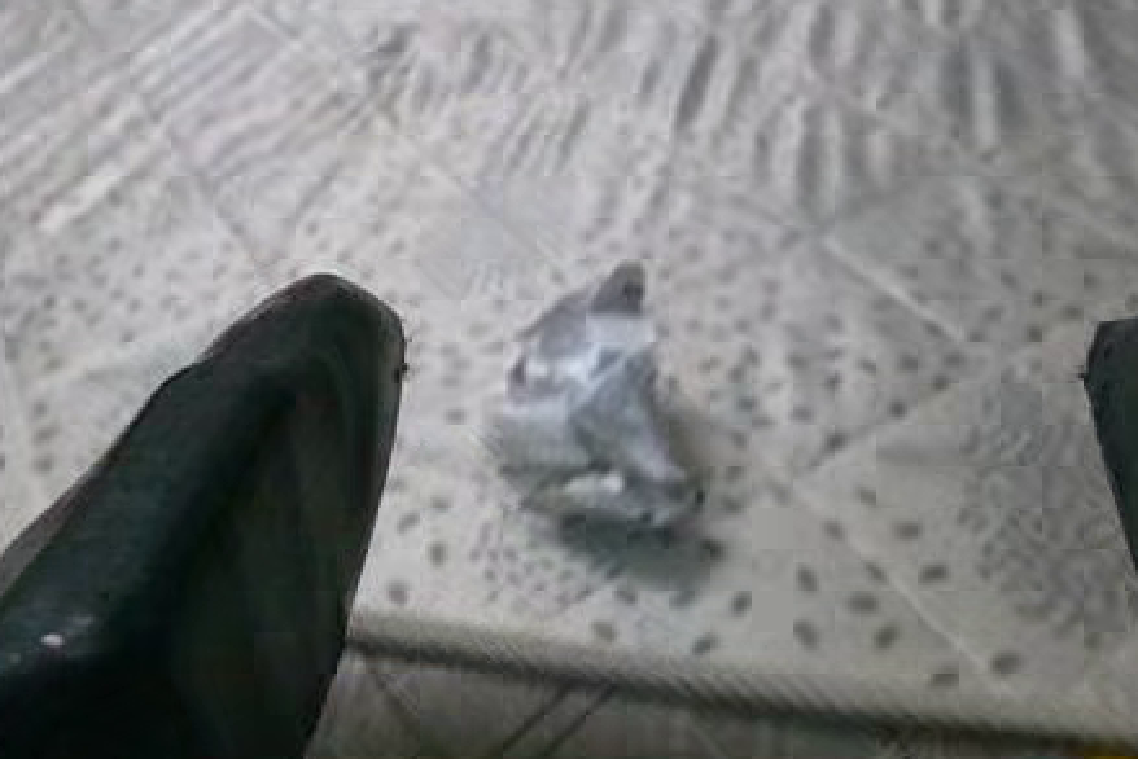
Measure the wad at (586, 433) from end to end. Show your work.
Real span: about 7.2 cm
Edge pixels: (553, 304), (609, 523)
Span in the image = sqrt((609 - 553)^2 + (523 - 304)^2) = 226 px
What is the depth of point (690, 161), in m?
0.496
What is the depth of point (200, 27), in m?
0.667
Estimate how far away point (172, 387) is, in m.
0.072
